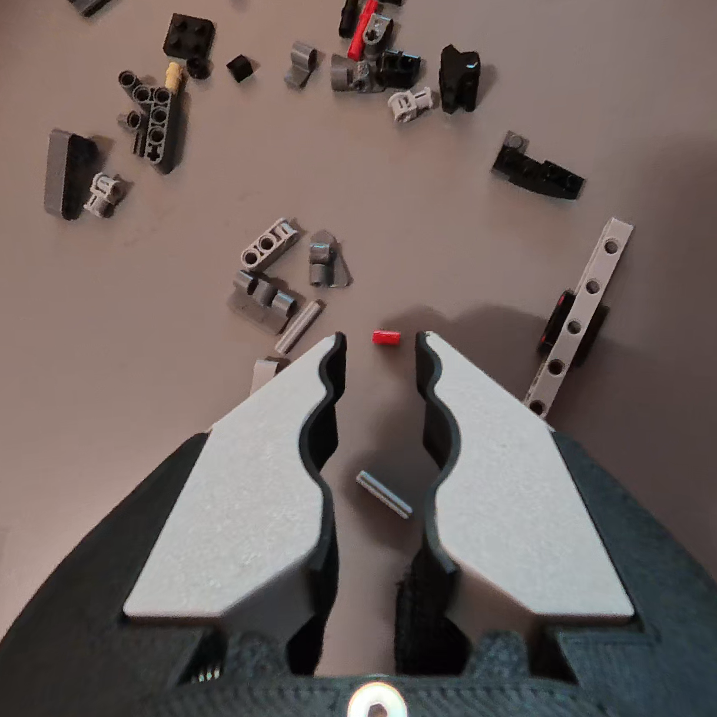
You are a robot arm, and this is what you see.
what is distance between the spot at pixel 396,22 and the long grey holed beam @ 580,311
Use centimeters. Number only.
13.6
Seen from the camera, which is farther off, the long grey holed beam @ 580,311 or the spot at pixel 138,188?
spot at pixel 138,188
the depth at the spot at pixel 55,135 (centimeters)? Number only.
18.7
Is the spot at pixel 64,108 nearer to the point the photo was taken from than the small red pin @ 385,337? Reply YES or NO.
NO.
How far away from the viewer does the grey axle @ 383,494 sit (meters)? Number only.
0.166
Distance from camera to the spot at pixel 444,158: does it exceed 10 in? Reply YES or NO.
NO.
